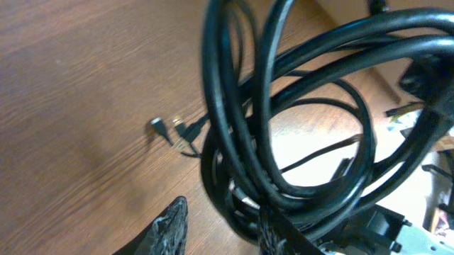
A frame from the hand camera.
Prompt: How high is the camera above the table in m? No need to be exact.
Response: The camera is at 0.42 m.

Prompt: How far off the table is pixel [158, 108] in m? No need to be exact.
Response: It's 0.00 m up.

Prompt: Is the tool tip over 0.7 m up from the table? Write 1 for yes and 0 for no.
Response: 0

